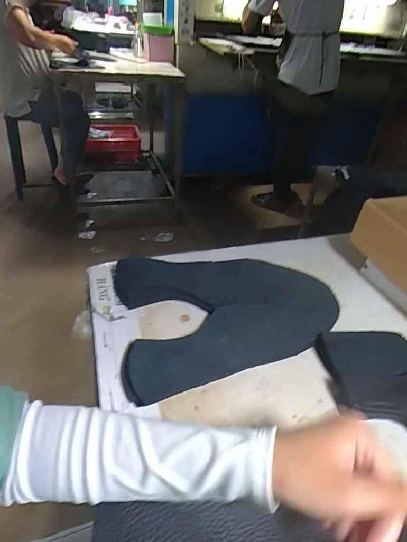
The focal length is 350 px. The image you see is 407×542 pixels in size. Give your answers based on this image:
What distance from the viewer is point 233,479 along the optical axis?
22.8 centimetres

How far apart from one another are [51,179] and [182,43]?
126.8 centimetres

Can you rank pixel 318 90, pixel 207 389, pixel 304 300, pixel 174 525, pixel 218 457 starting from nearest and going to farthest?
pixel 218 457, pixel 174 525, pixel 207 389, pixel 304 300, pixel 318 90

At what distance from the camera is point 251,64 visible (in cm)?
182.5

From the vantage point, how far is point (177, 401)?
0.367 meters

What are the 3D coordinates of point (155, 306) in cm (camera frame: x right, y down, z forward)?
(-6.6, 4.9, 48.1)

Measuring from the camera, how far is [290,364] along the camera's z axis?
41.9cm

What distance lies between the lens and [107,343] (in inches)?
16.75

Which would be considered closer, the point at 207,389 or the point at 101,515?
the point at 101,515

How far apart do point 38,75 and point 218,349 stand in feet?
7.829

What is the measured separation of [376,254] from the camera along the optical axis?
539mm

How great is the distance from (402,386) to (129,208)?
85.47 inches

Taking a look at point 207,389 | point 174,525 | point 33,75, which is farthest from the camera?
point 33,75

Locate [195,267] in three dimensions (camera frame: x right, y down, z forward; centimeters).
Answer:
(-1.2, -0.5, 52.3)

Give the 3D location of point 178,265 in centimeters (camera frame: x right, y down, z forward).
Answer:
(-3.7, -0.8, 52.2)

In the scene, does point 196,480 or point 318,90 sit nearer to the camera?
point 196,480

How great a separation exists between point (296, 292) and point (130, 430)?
30.9 cm

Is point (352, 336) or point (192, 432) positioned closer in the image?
point (192, 432)

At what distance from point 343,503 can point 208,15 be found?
2.416 metres

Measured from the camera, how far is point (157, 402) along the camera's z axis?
0.360 m

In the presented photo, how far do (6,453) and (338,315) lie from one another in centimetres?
40.4

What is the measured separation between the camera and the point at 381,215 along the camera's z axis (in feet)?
1.662

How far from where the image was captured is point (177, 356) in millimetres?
395
